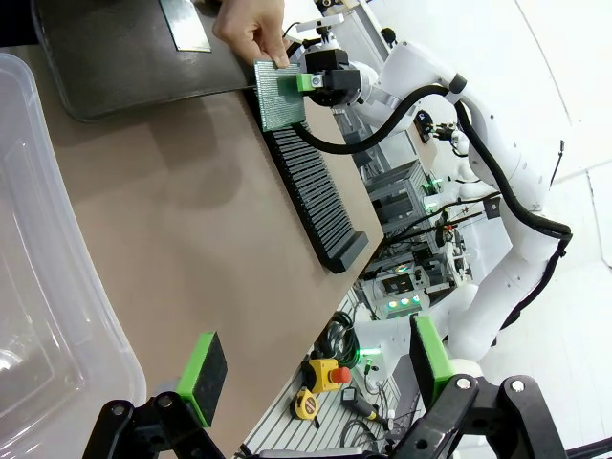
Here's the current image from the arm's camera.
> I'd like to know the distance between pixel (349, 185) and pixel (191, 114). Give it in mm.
541 millimetres
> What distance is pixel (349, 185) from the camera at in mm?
964 millimetres
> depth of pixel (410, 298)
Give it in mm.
2859 millimetres
